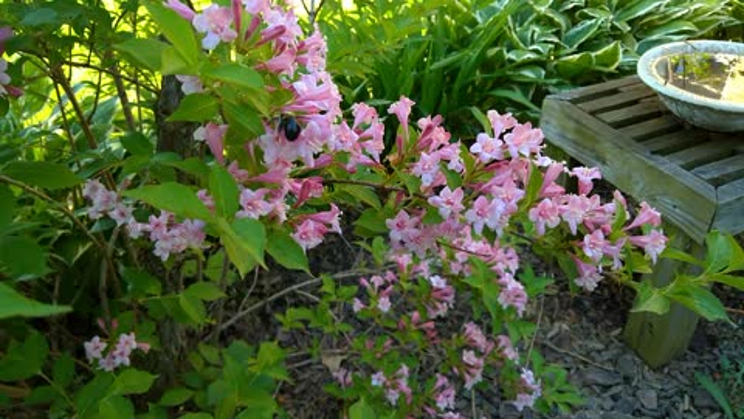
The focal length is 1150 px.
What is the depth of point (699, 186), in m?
1.893
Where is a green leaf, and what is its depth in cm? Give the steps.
Pixel: (172, 199)
Opposite edges: (124, 191), (211, 214)
Size in the image = sqrt((211 - 124)**2 + (214 - 191)**2) = 90 px
True size ~ 8.2 cm
Depth = focal length * true size / size in the image = 1150 * 8.2 / 90 = 104.8 cm
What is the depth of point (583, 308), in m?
2.198
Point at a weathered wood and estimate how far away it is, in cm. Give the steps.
Pixel: (631, 166)
Opposite edges: (543, 109), (712, 219)
Size in the image = sqrt((712 - 543)**2 + (219 - 109)**2) = 202 px
True size ~ 35.5 cm
Depth = focal length * true size / size in the image = 1150 * 35.5 / 202 = 202.1 cm
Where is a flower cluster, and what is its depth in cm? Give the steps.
Pixel: (115, 351)
Opposite edges: (86, 356), (149, 345)
Size in the image = sqrt((149 - 86)**2 + (356 - 345)**2) = 64 px
True size ~ 8.2 cm
Depth = focal length * true size / size in the image = 1150 * 8.2 / 64 = 147.3 cm
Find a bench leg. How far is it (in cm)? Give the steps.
Pixel: (668, 325)
Opposite edges: (651, 367), (681, 232)
Size in the image = sqrt((681 - 651)**2 + (367 - 232)**2) = 138 px
True size ~ 24.4 cm
Depth = focal length * true size / size in the image = 1150 * 24.4 / 138 = 203.3 cm
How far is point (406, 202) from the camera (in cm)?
129.2
